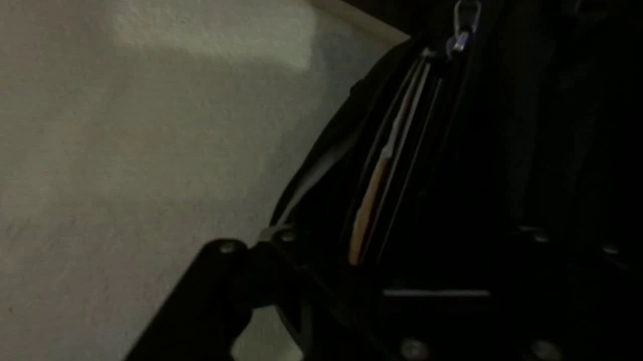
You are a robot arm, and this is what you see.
> For pixel (x=332, y=80) and pixel (x=272, y=112), how much farther from the camera is the first? Answer in millimetres. Leave out the unit.
55
> Between pixel (x=272, y=112) and pixel (x=18, y=140), how far is it? Answer in millimetres. Leave out the unit.
164
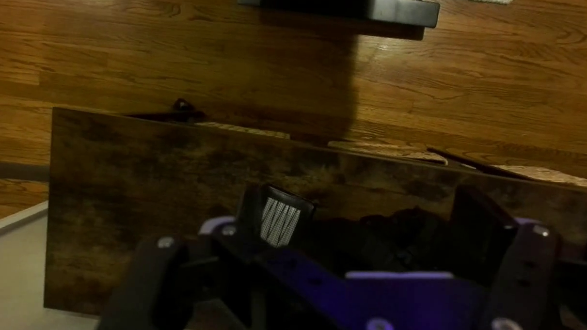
> For pixel (x=444, y=143) and pixel (x=319, y=204), how much farther from the camera is the first? Answer in millimetres. Leave out the unit.
755
> Between pixel (x=302, y=145) and pixel (x=339, y=208), how far is it? Answer in millimetres. Leave out the unit.
121
